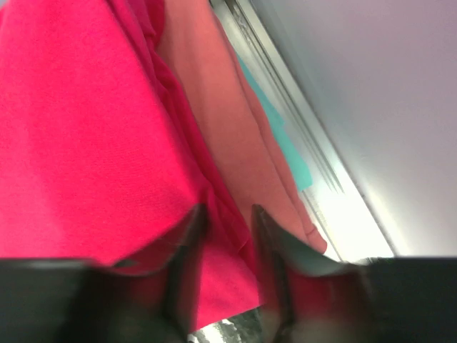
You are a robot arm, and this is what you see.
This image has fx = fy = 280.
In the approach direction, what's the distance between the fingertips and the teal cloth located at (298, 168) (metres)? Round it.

0.04 metres

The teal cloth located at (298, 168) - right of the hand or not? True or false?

True

